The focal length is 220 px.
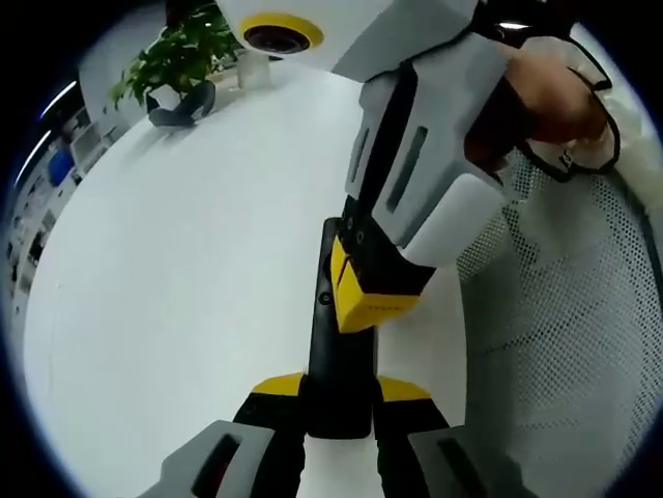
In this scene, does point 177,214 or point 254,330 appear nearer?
point 254,330

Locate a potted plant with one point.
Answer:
(175, 56)

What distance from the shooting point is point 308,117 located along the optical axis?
29.3 cm

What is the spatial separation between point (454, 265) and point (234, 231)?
19.0 centimetres

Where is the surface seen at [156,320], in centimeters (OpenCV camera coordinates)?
(-15.5, 4.5, 13.1)

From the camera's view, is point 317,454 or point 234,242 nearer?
point 317,454

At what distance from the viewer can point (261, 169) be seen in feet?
0.717

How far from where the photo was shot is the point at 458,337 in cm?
13.6

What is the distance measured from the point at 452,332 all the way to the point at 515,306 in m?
0.078

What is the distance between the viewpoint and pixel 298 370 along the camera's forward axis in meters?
0.125

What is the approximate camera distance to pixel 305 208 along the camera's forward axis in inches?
7.45

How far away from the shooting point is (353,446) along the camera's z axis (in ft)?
0.332

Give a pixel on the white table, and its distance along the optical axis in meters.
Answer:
[186,270], 0.155 meters

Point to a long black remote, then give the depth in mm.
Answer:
(332, 364), 112 mm

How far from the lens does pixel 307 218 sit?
18.3 cm

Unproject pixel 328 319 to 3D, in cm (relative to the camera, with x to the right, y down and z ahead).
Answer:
(-0.7, 3.1, 12.7)

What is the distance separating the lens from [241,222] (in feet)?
0.592

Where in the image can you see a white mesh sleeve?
[559,310]

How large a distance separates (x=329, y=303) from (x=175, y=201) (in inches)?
8.76

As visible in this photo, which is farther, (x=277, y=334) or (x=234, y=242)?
(x=234, y=242)

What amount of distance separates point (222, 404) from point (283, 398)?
0.249 feet
